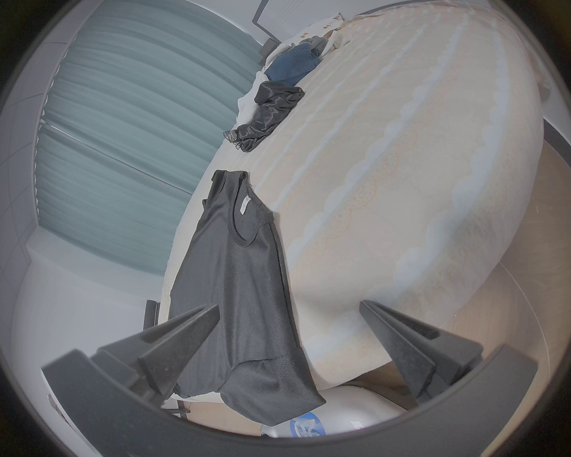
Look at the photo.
Work out how far the surface at (334, 277) is from the camera's viewpoint. Answer in cm. Just the number.
10.7
Give me the range from the camera to the surface at (350, 257). Answer in cm. Just the number.
10.3
Compute the depth of the surface at (244, 365) in camera coordinates. Answer in cm. Just the number.
12.1
Where along the depth axis is the surface at (231, 292), counting from the camera? Answer in cm. Just the number.
19.0
